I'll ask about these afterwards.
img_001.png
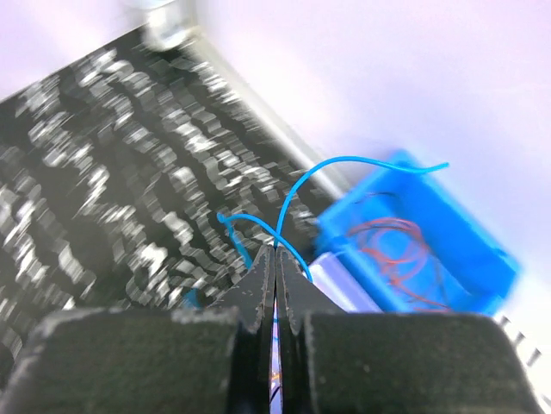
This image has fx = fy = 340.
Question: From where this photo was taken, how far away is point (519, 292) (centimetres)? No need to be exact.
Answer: The depth of point (519, 292) is 44 cm.

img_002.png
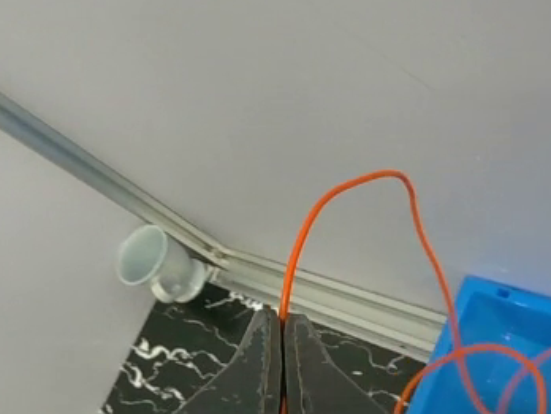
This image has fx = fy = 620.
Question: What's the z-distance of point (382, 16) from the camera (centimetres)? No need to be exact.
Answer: Point (382, 16) is at a depth of 25 cm.

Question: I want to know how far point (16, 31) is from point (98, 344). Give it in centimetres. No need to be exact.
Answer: The actual distance between point (16, 31) and point (98, 344) is close to 49 cm.

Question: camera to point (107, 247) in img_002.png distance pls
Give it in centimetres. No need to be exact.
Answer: The camera depth at point (107, 247) in img_002.png is 83 cm.

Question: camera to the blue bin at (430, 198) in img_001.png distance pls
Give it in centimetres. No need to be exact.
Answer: Looking through the camera, the blue bin at (430, 198) in img_001.png is about 43 cm away.

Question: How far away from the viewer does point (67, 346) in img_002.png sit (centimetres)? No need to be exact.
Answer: From where the picture was taken, point (67, 346) in img_002.png is about 81 cm away.

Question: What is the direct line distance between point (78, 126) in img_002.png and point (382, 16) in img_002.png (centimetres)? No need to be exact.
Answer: Taking depth into account, point (78, 126) in img_002.png and point (382, 16) in img_002.png are 46 cm apart.

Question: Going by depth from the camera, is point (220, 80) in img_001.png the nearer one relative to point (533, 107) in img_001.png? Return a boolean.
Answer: False

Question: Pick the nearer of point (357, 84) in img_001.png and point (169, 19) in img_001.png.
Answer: When point (357, 84) in img_001.png and point (169, 19) in img_001.png are compared by distance to the camera, the closer is point (357, 84) in img_001.png.

